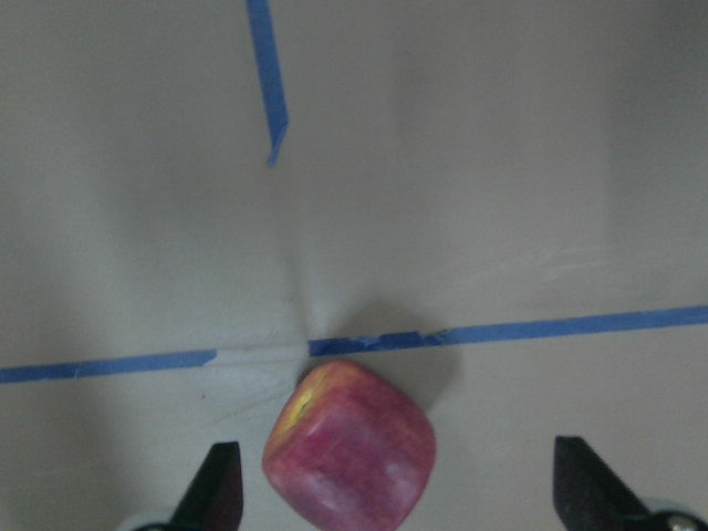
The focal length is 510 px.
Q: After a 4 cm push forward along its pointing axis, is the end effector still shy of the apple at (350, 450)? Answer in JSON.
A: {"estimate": true}
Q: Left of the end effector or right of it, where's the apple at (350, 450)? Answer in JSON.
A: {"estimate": "left"}
